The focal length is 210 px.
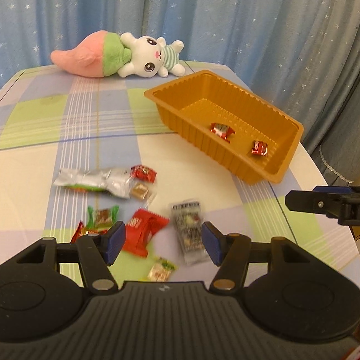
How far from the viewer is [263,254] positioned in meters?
0.088

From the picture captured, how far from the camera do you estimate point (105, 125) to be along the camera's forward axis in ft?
1.231

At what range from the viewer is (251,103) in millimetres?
425

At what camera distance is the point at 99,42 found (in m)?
0.406

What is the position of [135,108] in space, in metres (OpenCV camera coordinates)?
(-0.095, -0.156, 0.422)

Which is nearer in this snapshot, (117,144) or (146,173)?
(146,173)

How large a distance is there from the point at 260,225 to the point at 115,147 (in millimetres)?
273

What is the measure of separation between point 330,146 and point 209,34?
103.3cm

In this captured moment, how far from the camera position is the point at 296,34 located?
621 millimetres

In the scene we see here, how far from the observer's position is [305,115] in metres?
1.113

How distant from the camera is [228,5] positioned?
1.750 feet

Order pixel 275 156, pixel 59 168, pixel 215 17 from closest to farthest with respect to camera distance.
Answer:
1. pixel 59 168
2. pixel 275 156
3. pixel 215 17

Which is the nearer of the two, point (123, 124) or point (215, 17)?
point (123, 124)

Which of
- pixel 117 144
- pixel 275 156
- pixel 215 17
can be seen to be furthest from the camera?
pixel 215 17

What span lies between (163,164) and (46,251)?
0.274 meters

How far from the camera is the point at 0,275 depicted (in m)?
0.048

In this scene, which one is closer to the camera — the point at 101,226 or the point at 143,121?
the point at 101,226

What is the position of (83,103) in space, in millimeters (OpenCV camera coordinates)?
(-216, -173, 409)

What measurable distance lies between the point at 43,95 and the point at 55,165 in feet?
0.862

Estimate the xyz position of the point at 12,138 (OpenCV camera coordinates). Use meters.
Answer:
(-0.337, -0.084, 0.313)

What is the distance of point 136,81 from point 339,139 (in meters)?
1.219

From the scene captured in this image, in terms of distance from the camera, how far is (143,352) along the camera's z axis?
0.115 feet

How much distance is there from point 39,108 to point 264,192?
0.511 m
